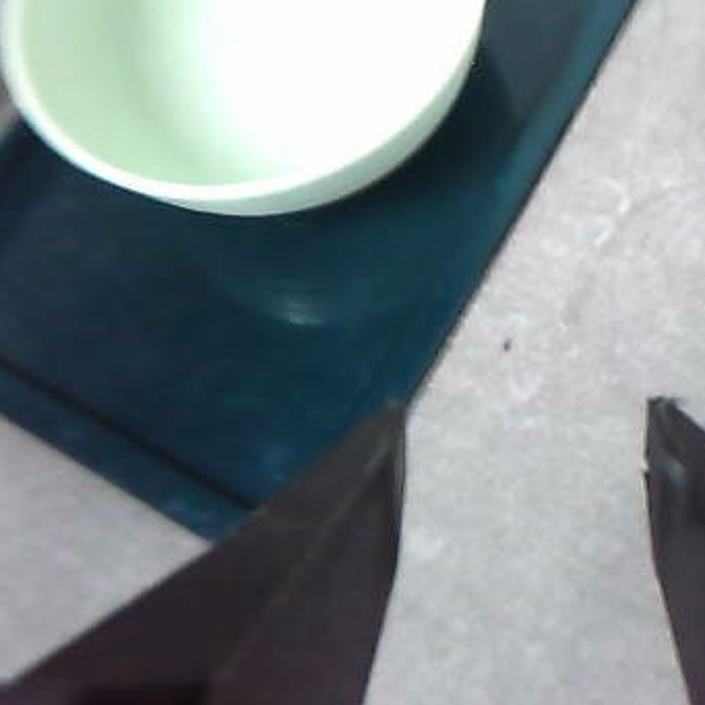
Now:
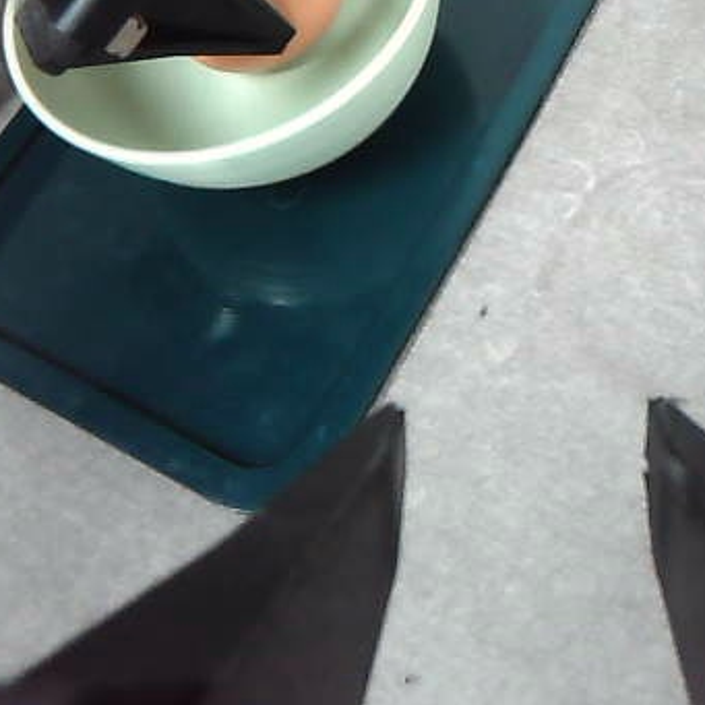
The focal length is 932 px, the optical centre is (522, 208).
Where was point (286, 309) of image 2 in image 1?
[297, 339]
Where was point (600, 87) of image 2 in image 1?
[636, 100]
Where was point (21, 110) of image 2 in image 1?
[18, 117]
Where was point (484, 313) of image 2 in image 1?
[508, 346]
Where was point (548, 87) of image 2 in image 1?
[580, 99]
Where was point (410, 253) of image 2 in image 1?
[429, 279]
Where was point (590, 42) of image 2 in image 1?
[625, 49]
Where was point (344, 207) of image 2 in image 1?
[359, 228]
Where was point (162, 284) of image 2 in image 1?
[165, 308]
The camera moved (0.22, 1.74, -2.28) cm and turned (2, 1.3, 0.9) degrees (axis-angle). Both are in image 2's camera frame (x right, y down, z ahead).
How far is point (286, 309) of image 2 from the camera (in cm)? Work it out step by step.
In image 1: (297, 339)
Lens distortion: small
Corrected for the turn = (297, 339) rotated by (-2, -1.3, -0.9) degrees = (276, 377)
Shift in y = 377 - 309 = 68 px
Pixels from centre = 377 - 208 = 169 px
Depth = (focal length * move down - pixels from centre * move ahead) / shift = (932 * 1.74 - 169 * (-2.28)) / 68 = (1621.68 - (-385.32)) / 68 = 2007 / 68 = 29.5 cm
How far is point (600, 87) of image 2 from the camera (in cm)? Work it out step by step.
In image 1: (636, 100)
Lens distortion: small
Corrected for the turn = (636, 100) rotated by (-2, -1.3, -0.9) degrees = (613, 131)
Shift in y = 131 - 87 = 44 px
Pixels from centre = 131 - 208 = -77 px
Depth = (focal length * move down - pixels from centre * move ahead) / shift = (932 * 1.74 - (-77) * (-2.28)) / 44 = (1621.68 - 175.56) / 44 = 1446.12 / 44 = 32.9 cm
